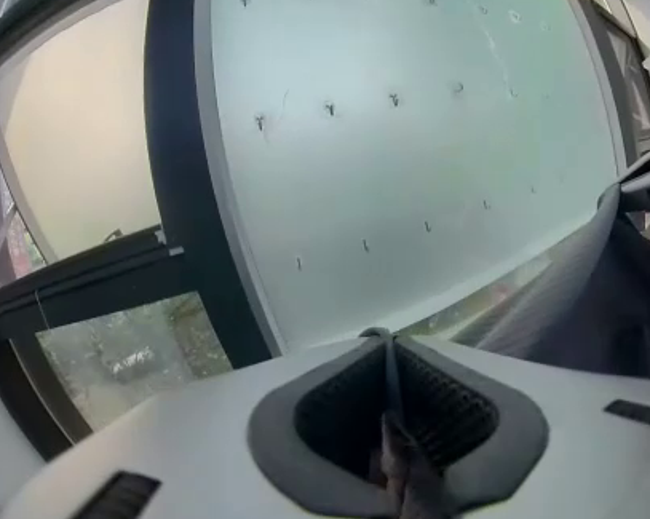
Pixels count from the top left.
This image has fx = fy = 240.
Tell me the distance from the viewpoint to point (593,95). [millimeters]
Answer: about 481 mm
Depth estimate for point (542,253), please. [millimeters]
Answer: about 584 mm
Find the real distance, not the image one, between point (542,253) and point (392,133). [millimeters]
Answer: about 633 mm
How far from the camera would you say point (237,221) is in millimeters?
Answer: about 454 mm
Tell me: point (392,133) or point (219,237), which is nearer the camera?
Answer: point (219,237)
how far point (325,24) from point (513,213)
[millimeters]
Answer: about 716 mm
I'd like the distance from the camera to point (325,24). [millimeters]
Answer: about 409 mm
